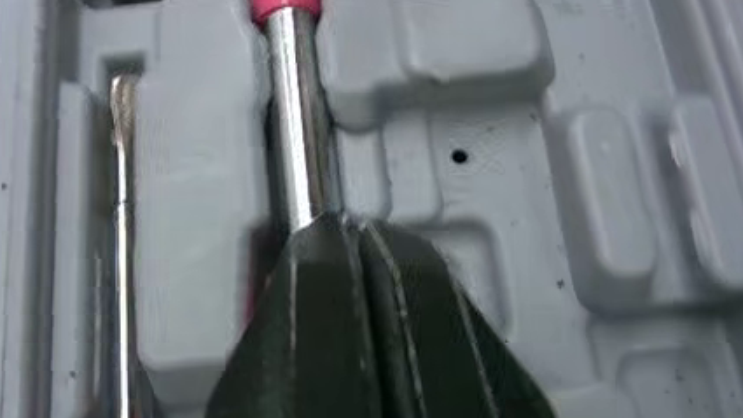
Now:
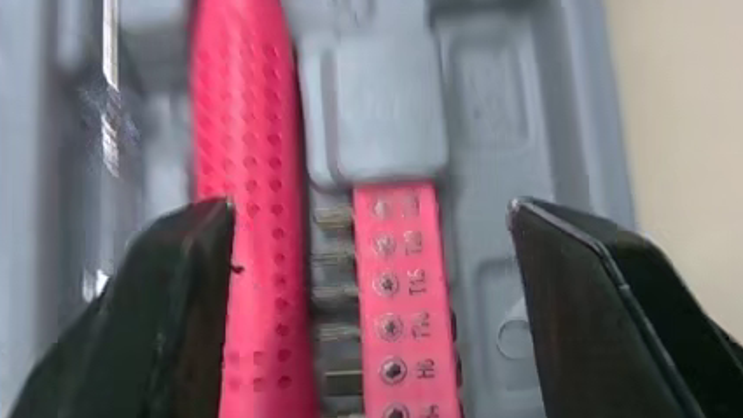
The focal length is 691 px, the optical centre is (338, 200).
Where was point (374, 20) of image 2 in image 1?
[507, 331]
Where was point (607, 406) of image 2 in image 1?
on the gripper
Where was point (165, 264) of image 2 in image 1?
on the gripper
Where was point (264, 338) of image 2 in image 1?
out of view
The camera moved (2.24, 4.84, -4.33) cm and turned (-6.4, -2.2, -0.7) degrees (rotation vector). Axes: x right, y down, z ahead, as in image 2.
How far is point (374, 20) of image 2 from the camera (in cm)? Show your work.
In image 1: (507, 331)
Lens distortion: small
Corrected for the turn = (507, 331) rotated by (6.4, 2.2, 0.7) degrees = (532, 255)
Shift in y = 255 - 20 = 235 px
Pixels from centre = 255 - 200 = 55 px
Depth = (focal length × move down - pixels from centre × move ahead) / shift = (691 × 4.84 - 55 × (-4.33)) / 235 = (3344.44 - (-238.15)) / 235 = 3582.59 / 235 = 15.2 cm
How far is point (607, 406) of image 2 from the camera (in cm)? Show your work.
In image 1: it moves with the camera, so can't triangulate
Depth ≈ 7.0 cm
